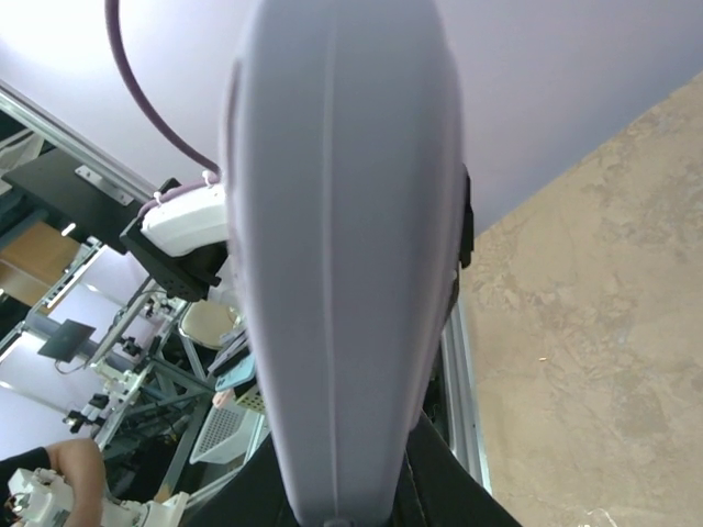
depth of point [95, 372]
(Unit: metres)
about 2.994 metres
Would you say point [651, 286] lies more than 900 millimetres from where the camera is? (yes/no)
no
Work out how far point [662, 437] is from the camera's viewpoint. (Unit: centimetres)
about 35.7 centimetres
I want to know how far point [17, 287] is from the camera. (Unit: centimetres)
about 358.8 centimetres
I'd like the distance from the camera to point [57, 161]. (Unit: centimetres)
about 81.8 centimetres
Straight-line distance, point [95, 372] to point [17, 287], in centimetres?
about 131.0 centimetres
